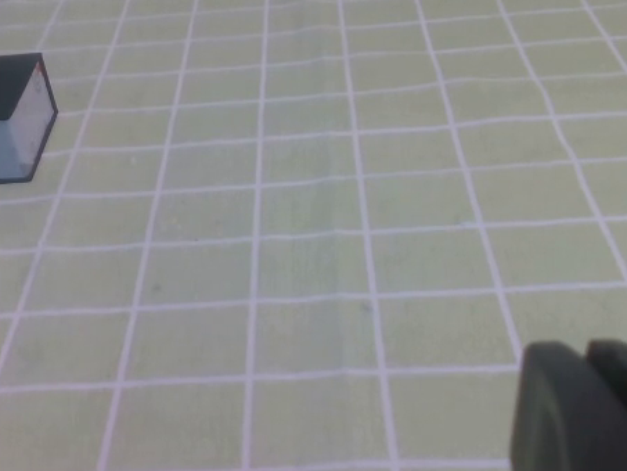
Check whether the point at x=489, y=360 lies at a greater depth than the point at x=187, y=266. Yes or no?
no

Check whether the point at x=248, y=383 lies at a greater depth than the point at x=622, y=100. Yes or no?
no

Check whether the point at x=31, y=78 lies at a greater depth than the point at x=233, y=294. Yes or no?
yes

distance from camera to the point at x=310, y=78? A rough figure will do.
about 46 centimeters

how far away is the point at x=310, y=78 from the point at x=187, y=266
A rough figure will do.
about 16 centimeters

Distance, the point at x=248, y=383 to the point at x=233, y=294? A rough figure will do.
about 5 centimeters

